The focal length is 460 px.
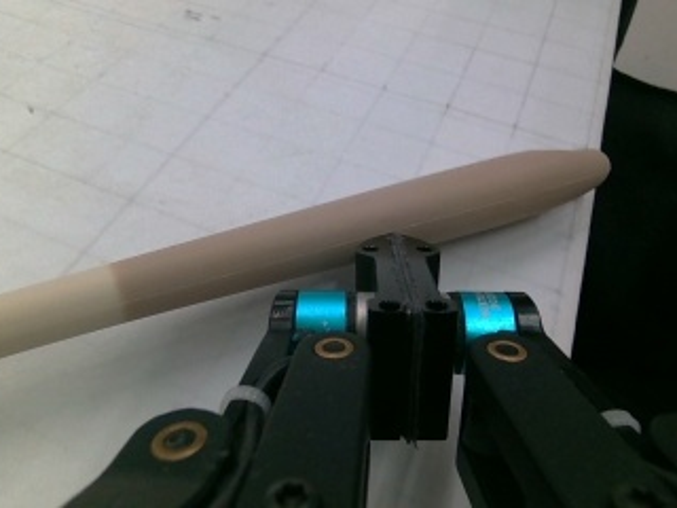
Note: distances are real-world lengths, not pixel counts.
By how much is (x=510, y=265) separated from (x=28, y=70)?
0.580 feet

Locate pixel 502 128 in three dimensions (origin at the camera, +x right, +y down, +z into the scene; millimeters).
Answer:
(56, -43, 153)

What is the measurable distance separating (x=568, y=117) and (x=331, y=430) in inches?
5.86

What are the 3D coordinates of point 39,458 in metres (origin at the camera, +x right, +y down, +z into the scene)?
(-0.060, 0.041, 0.092)

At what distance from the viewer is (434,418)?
0.248ft

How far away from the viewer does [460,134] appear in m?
0.151

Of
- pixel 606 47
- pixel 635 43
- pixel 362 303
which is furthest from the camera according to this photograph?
pixel 635 43

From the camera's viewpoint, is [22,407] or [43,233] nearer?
[22,407]

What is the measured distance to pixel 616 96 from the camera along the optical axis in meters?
0.289

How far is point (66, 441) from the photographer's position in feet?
0.308

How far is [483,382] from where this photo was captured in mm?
63

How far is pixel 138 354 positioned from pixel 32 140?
86 millimetres

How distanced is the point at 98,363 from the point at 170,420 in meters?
0.055

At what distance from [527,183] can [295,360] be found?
8.8 cm

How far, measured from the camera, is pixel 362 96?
161 mm

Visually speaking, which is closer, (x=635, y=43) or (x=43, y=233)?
(x=43, y=233)

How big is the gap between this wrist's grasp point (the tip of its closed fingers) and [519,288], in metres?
0.034

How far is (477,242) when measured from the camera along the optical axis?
12.7 cm

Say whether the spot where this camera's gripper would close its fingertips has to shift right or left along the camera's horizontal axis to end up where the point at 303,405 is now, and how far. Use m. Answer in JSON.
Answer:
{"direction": "left", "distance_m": 0.017}

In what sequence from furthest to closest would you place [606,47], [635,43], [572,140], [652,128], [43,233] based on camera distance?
[635,43] > [652,128] > [606,47] > [572,140] > [43,233]

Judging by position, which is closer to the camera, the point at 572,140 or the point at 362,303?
the point at 362,303

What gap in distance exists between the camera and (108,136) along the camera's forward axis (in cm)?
14.6

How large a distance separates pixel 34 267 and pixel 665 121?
12.90 inches

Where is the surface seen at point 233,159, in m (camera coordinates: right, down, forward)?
(-0.032, -0.029, 0.141)

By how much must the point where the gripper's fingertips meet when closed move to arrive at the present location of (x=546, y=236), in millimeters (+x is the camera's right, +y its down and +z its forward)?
(46, -11, 16)

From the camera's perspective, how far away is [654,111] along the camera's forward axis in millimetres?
279

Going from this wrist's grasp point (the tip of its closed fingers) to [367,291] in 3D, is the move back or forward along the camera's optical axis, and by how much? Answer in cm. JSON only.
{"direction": "back", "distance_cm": 1.9}
